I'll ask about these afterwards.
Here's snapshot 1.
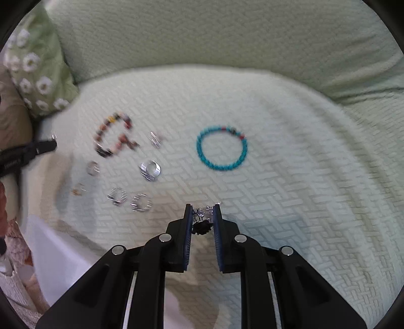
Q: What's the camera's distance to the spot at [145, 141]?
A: Roughly 20.2 centimeters.
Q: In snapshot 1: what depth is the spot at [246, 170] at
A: 17.6 centimeters from the camera.
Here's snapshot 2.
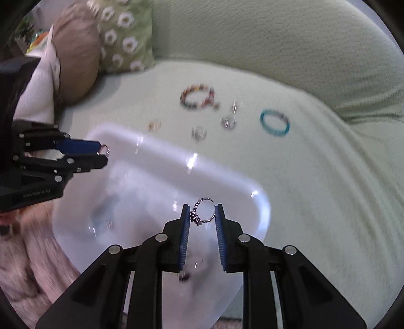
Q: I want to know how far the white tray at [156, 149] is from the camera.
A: The camera is 18.9 centimeters from the white tray at [156, 149].
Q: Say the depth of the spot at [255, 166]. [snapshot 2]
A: That's 23.5 centimeters.
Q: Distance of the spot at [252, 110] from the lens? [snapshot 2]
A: About 27.8 centimeters from the camera.
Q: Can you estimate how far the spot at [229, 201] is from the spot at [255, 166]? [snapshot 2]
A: It's about 8.8 centimeters.
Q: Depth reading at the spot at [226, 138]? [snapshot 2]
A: It's about 25.8 centimeters away.
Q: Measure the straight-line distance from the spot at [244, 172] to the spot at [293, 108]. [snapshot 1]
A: Roughly 12.0 centimeters in a straight line.
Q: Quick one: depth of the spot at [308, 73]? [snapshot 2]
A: Its depth is about 25.0 centimeters.
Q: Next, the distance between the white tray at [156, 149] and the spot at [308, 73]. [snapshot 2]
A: Straight line: 36.0 centimeters.
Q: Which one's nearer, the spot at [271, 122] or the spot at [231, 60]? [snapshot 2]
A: It looks like the spot at [271, 122] is nearer.
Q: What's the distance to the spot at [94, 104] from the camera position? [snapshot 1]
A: Its depth is about 24.3 centimeters.
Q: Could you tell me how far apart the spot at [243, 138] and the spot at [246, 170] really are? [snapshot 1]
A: About 4.0 centimeters, straight-line.
